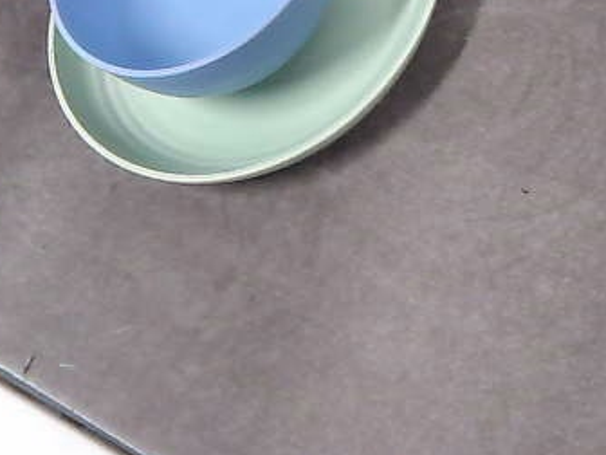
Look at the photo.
[request] Is the spot at pixel x=514, y=219 more distant from the camera than 0.6 m? (Y/N)
[reply] N
[request] what depth is the spot at pixel x=161, y=165 at
[reply] 0.378 m
[request] What's the z-distance of the spot at pixel x=165, y=242 from the camera?
[reply] 0.379 m
[request] need distance the spot at pixel x=170, y=408 to the spot at pixel x=430, y=67
[reply] 0.186 m
